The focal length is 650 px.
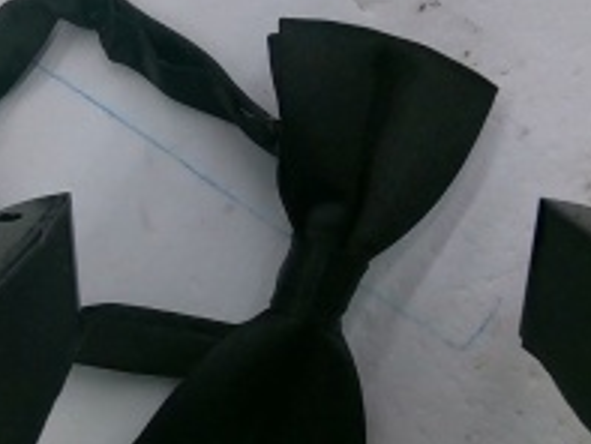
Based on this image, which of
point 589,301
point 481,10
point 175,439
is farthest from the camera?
point 481,10

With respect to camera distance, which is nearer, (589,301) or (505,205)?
(589,301)

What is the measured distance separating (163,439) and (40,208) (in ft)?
0.174

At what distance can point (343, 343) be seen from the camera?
0.134 m

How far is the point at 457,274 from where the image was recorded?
0.456 feet

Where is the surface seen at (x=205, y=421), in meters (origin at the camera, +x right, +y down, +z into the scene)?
(-0.018, 0.038, 0.125)

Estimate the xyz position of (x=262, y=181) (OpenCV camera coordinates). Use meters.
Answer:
(-0.008, -0.009, 0.149)

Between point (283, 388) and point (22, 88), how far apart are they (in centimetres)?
10.2

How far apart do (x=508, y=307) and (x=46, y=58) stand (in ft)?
0.414

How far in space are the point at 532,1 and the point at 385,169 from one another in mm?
52

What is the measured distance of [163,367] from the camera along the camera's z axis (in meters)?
0.140

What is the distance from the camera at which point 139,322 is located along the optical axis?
0.141 metres

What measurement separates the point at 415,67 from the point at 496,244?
0.040 meters

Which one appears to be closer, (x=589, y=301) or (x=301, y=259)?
(x=589, y=301)

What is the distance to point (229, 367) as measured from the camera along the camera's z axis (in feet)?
0.411

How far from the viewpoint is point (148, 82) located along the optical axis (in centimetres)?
15.8

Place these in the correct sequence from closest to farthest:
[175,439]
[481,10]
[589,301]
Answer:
1. [589,301]
2. [175,439]
3. [481,10]

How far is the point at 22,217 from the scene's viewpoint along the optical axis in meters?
0.095

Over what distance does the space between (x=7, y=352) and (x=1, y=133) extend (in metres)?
0.104

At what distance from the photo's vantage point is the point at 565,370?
9.5 centimetres

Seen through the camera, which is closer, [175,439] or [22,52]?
[175,439]

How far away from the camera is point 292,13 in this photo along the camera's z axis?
154mm

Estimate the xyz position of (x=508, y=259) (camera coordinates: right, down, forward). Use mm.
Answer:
(43, 8, 138)
